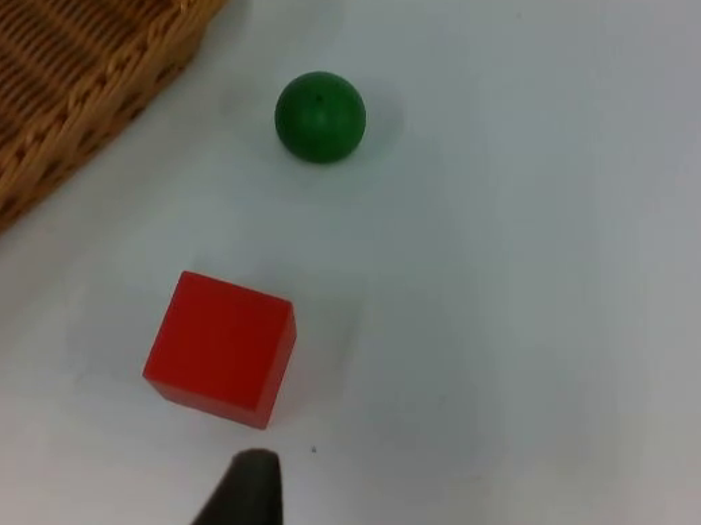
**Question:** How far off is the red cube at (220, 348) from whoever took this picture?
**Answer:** 33.4 centimetres

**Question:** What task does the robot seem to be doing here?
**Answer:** Possibly picking up small objects

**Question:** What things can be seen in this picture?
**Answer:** A red cube, a green ball, part of a woven basket and a dark gripper tip on a pale surface.

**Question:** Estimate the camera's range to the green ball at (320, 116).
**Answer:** 39.0 centimetres

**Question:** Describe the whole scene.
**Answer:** A red cube and a glossy green ball rest on a plain, pale surface. Part of a brown woven basket shows in the top left corner. A dark, blurry shape, probably a gripper finger, pokes in from the bottom edge.

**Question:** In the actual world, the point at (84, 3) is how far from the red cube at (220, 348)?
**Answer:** 21.7 centimetres

